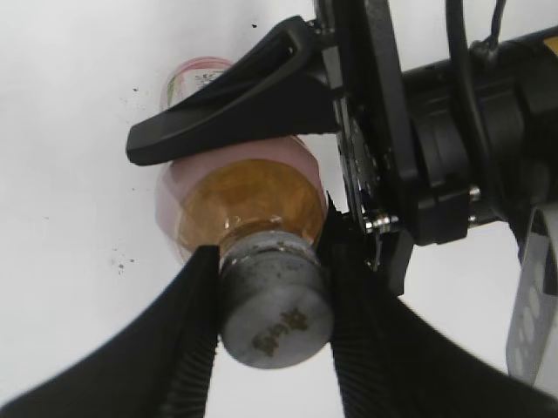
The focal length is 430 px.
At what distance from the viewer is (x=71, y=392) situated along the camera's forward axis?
6.0 centimetres

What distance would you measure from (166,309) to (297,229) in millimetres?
55

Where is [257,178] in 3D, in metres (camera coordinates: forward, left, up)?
(0.130, 0.007, 0.005)

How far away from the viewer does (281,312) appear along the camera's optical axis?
99 mm

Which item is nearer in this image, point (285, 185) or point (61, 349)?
point (285, 185)

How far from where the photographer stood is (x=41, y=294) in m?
0.326

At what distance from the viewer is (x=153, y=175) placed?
1.006 ft

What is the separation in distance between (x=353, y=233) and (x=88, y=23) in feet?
0.662

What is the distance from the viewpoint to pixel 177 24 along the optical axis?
26.9 centimetres

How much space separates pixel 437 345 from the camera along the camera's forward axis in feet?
0.243

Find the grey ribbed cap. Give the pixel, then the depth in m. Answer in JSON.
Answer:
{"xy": [279, 315], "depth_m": 0.099}

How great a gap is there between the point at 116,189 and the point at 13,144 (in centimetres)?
6.7

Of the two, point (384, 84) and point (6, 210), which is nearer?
point (384, 84)

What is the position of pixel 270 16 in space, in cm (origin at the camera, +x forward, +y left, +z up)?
(27.9, 0.7, 11.5)

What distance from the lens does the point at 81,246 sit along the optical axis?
317 mm

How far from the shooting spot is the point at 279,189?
13.1 cm

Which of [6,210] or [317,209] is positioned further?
[6,210]

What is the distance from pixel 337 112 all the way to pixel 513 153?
55 millimetres
